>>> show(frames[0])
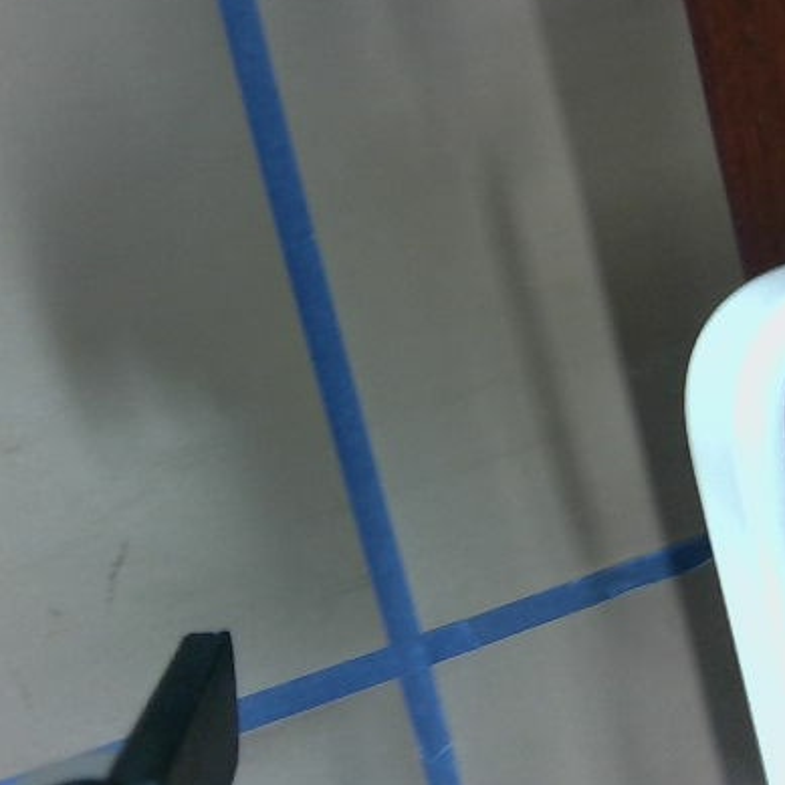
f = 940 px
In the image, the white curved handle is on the right.
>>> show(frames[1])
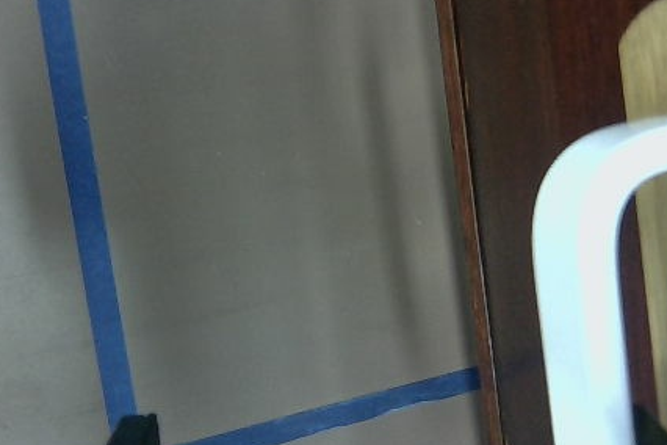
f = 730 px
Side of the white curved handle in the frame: right.
